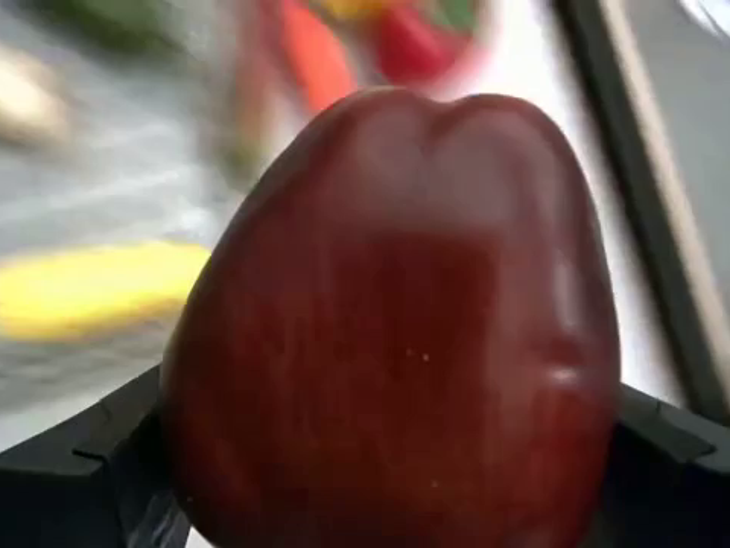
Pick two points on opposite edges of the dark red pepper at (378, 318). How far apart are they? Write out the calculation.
Physical size ≈ 6.1 cm
Edges: (181, 318), (613, 318)
Size in pixels = 613 − 181 = 432 px
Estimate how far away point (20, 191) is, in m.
0.280
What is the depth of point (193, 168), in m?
0.290
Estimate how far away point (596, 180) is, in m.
0.314
